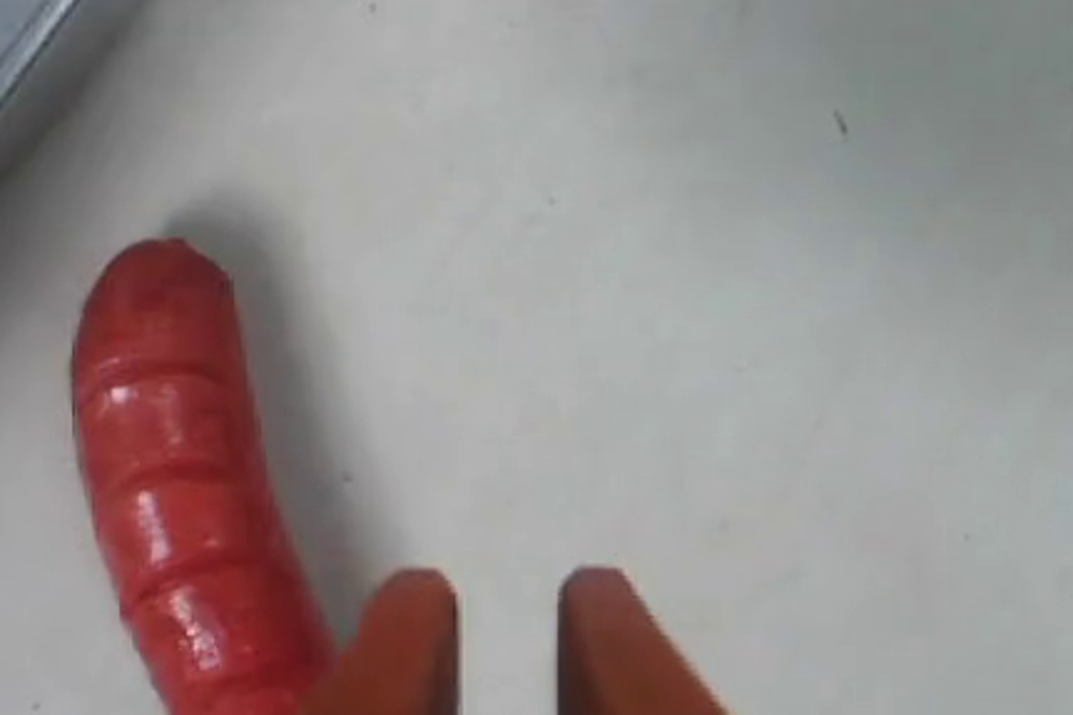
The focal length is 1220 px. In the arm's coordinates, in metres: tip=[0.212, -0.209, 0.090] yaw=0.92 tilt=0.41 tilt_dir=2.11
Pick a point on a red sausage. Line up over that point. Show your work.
Red sausage: at (175, 472)
Where the gripper would land: (416, 534)
Offset right in the image ≈ -0.039 m
Offset up in the image ≈ 0.013 m
Image right, in the arm's axes = (cos(yaw), sin(yaw)) = (cos(0.92), sin(0.92)) = (0.606, 0.796)
Image up, in the arm's axes = (-sin(yaw), cos(yaw)) = (-0.796, 0.606)
Move = offset right × image right + offset up × image up = -0.039 × (0.606, 0.796) + 0.013 × (-0.796, 0.606) = (-0.034, -0.023) m
Target = tip + move = (0.212, -0.209) + (-0.034, -0.023) = (0.178, -0.232) m
Distance to move = √((-0.034)² + (-0.023)²) = 0.041 m
Lined up before the move (within 0.02 m)? 0.041 ≥ 0.02, so no
